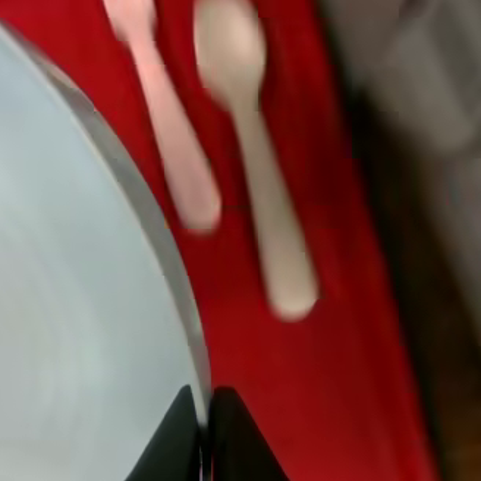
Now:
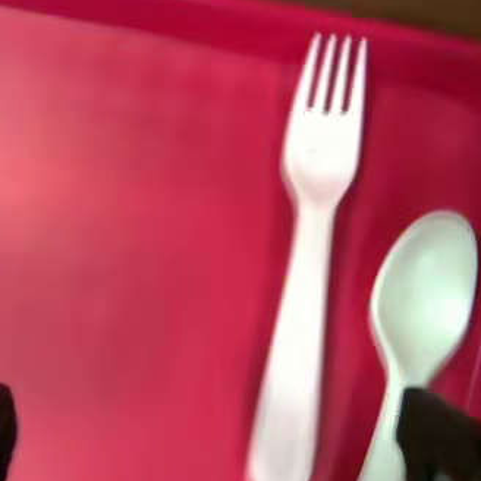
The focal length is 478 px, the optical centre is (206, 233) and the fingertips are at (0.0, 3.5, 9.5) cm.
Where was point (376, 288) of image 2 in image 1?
[194, 45]
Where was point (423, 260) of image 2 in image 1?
[211, 8]
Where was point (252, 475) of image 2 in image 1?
[183, 216]
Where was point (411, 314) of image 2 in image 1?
[220, 47]
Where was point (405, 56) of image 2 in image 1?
out of view
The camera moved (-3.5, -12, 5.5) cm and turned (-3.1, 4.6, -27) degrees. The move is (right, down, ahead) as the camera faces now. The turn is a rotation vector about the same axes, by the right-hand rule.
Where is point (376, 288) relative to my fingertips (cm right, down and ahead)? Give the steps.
Match in image 1: (194, 45)
Lens distortion: small
Corrected for the turn = (194, 45) rotated by (3.1, -4.6, 27) degrees = (251, 22)
Parallax in y = 22 - 288 = -266 px
Pixels from centre = 22 - 233 = -211 px
Depth = (focal length · move down - pixels from centre · move ahead) / parallax = (478 · (-12) - (-211) · 5.5) / (-266) = (-5736 - (-1160.5)) / (-266) = -4575.5 / (-266) = 17.2 cm
Right of the camera = (x - centre x) · depth / focal length = (376 - 206) · 17.2 / 478 = 6.1 cm
Down from the camera = (y - centre y) · depth / focal length = (288 - 233) · 17.2 / 478 = 2.0 cm
Offset = (right, down, depth) - fingertips = (6.1, 2.0, 17.2) - (0.0, 3.5, 9.5) = (6.1, -1.5, 7.7) cm
If I closed now, would that point be between the fingertips? no
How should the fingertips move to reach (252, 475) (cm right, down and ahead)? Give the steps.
Match in image 1: (183, 216)
Lens distortion: small
Corrected for the turn = (183, 216) rotated by (3.1, -4.6, 27) degrees = (162, 173)
Parallax in y = 173 - 475 = -302 px
Pixels from centre = 173 - 233 = -60 px
Depth = (focal length · move down - pixels from centre · move ahead) / parallax = (478 · (-12) - (-60) · 5.5) / (-302) = (-5736 - (-330)) / (-302) = -5406 / (-302) = 17.9 cm
Right of the camera = (x - centre x) · depth / focal length = (252 - 206) · 17.9 / 478 = 1.7 cm
Down from the camera = (y - centre y) · depth / focal length = (475 - 233) · 17.9 / 478 = 9.1 cm
Offset = (right, down, depth) - fingertips = (1.7, 9.1, 17.9) - (0.0, 3.5, 9.5) = (1.7, 5.6, 8.4) cm
If I closed now, would that point be between the fingertips? no
